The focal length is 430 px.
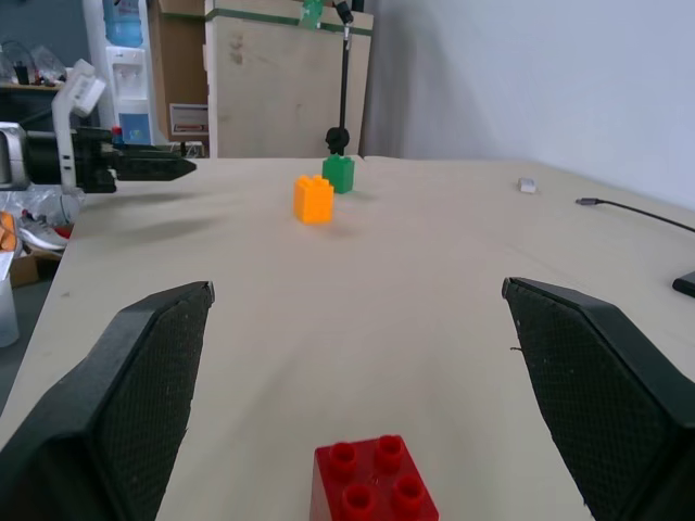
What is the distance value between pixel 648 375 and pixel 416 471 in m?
0.094

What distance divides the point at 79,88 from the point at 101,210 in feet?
0.383

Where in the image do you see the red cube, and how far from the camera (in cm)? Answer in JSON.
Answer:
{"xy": [374, 488], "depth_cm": 13.2}

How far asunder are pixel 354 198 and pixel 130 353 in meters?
0.483

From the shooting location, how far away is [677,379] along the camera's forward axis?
0.198 feet

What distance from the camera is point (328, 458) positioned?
0.452 feet

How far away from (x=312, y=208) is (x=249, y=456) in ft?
0.943

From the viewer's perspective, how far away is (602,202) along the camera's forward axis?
608 mm

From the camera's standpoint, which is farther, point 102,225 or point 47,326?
point 102,225

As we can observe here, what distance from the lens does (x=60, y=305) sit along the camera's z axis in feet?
0.901

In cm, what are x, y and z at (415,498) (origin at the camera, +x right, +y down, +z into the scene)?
(2.2, 7.0, 12.3)

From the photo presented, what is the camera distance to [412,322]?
285mm

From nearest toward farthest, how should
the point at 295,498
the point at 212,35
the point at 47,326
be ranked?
the point at 295,498
the point at 47,326
the point at 212,35

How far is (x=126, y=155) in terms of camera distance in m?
0.403

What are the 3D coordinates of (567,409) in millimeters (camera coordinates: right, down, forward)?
(41, 28, 77)

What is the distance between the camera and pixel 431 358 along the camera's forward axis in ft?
0.820

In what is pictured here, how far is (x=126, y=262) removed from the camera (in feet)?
1.104

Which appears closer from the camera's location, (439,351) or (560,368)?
(560,368)
